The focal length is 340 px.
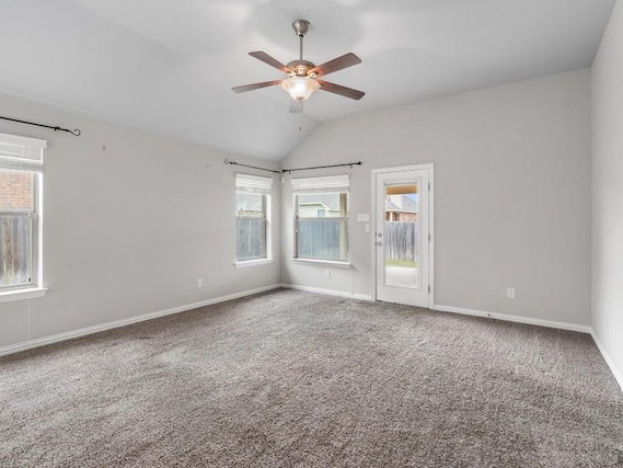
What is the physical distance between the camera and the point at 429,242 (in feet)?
16.2

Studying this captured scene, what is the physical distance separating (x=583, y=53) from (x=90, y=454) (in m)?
5.34

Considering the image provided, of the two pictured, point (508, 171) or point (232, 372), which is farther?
point (508, 171)

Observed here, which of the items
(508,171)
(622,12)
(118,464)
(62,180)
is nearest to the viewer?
(118,464)

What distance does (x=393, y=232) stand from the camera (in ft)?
17.4

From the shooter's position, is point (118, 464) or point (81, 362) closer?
point (118, 464)

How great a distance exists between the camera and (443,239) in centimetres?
485

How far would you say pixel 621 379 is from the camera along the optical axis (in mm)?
2695

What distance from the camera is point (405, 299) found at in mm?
5183

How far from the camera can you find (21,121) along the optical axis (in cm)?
325

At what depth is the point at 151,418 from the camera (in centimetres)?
219

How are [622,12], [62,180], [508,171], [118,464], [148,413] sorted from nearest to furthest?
[118,464] → [148,413] → [622,12] → [62,180] → [508,171]

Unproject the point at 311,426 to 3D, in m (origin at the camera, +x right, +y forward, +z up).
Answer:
(0.00, 2.13, -1.20)

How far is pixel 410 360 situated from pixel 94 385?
267 cm

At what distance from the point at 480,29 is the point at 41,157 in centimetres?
444

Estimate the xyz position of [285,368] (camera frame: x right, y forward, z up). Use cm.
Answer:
(-23, 297, -117)

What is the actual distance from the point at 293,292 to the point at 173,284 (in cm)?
213

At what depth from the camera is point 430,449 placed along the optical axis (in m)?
1.93

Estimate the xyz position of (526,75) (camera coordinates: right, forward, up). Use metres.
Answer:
(2.53, 4.10, 1.88)

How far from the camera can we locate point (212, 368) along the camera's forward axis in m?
2.94

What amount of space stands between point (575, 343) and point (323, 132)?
4469 millimetres

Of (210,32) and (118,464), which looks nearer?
(118,464)

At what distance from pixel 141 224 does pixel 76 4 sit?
2382 mm
